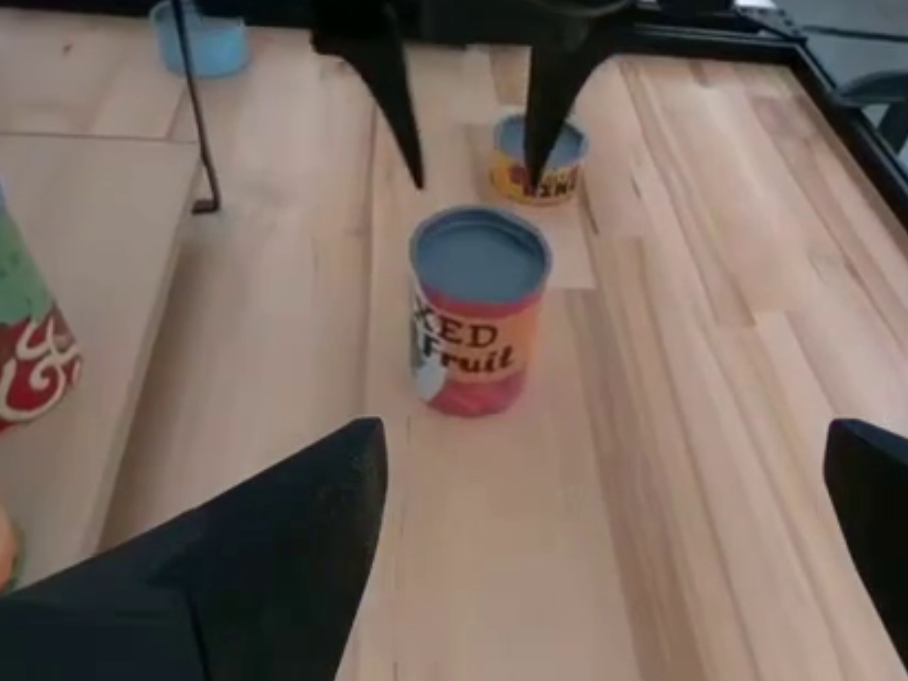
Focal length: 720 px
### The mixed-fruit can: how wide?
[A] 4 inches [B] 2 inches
[B] 2 inches

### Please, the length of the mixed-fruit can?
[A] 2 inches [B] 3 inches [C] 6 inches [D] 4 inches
[D] 4 inches

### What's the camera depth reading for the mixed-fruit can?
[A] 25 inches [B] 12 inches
[B] 12 inches

